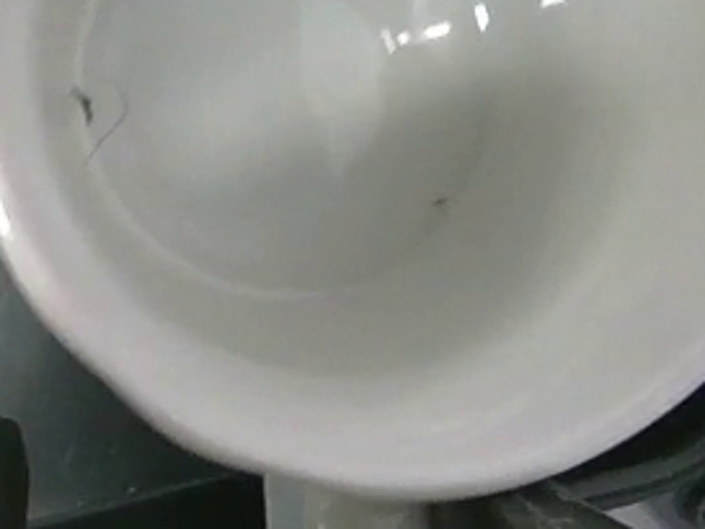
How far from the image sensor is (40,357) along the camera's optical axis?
188mm

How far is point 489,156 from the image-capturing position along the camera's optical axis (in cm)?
12.6

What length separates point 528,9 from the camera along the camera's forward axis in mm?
122

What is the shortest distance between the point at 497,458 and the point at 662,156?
0.036 m

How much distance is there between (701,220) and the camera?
0.374 ft

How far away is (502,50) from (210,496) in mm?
102

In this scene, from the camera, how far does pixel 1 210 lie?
3.88 inches

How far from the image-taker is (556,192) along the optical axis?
0.123 metres

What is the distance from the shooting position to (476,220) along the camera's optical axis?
0.413 ft

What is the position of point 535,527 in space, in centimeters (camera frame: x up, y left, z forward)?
(-2.4, -1.6, 10.2)

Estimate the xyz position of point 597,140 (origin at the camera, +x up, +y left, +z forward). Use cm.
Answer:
(1.3, -2.5, 12.2)

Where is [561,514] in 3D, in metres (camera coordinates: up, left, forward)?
(-0.023, -0.019, 0.106)

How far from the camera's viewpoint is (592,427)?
4.26 inches

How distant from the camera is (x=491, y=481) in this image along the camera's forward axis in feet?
0.354

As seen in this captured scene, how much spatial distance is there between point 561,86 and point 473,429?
39 mm
